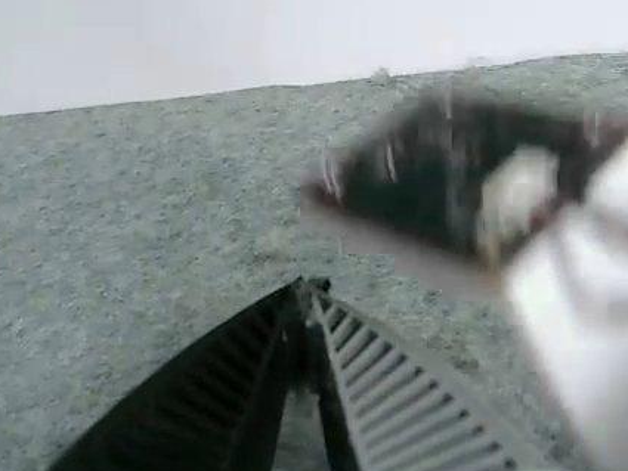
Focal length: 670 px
Q1. Compute the norm of the vector from the spot at 500,90 to the spot at 214,235. In cm, please.
A1. Roughly 19.7 centimeters.

Q2. whether the spot at 253,393 is farther from the viewer than the spot at 328,135
Return a boolean.
A2. False

Q3. Estimate the camera's range to the spot at 214,235. In cm, please.
A3. Roughly 33.6 centimeters.

Q4. Along the optical axis, what's the offset from the spot at 353,440 to the spot at 500,90 (cm)?
A4. Roughly 30.7 centimeters.

